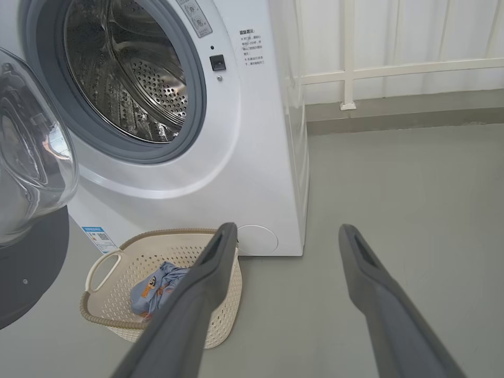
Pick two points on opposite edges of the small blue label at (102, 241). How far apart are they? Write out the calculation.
True span ≈ 8.3 cm
Edge pixels: (90, 227), (110, 251)
Span in pixels = √((110 − 90)² + (251 − 227)²) = 31 px
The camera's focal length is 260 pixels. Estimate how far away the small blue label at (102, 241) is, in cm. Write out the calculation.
Depth = focal length × true span ÷ span in pixels = 260 × 8.3 ÷ 31 = 69.6 cm
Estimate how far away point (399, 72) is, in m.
1.064
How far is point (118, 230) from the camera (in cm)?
63.2
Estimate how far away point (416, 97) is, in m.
1.169
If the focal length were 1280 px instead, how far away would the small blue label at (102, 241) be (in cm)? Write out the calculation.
Depth = focal length × true span ÷ span in pixels = 1280 × 8.3 ÷ 31 = 342.7 cm
